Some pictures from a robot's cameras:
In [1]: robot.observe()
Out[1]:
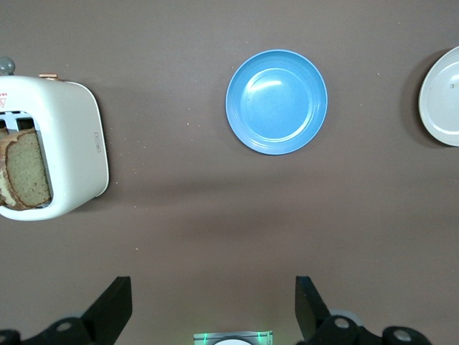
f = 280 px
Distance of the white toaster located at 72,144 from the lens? 44.9 cm
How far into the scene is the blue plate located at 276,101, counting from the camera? 55.7 cm
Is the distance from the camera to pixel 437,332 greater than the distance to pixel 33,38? yep
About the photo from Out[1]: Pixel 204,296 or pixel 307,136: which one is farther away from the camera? pixel 204,296
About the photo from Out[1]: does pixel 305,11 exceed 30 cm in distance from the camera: yep
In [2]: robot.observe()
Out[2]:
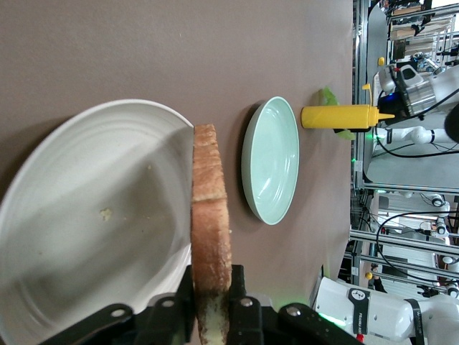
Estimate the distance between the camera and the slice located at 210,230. 12.4 cm
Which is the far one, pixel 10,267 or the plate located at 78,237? the plate located at 78,237
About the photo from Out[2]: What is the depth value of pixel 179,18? 28.1 cm
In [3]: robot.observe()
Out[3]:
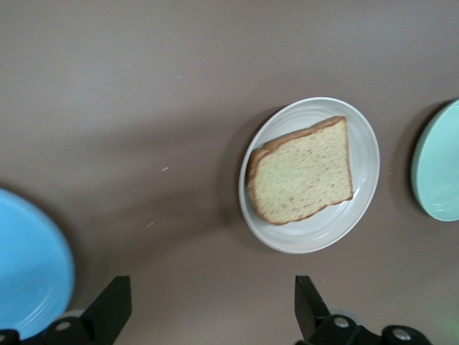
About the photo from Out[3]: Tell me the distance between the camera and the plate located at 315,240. 38.2 cm
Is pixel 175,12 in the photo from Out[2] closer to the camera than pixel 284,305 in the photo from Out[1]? yep
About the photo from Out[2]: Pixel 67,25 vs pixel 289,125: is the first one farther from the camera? nope
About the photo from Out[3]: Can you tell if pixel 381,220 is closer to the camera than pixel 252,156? nope
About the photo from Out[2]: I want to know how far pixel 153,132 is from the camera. 24.3 cm
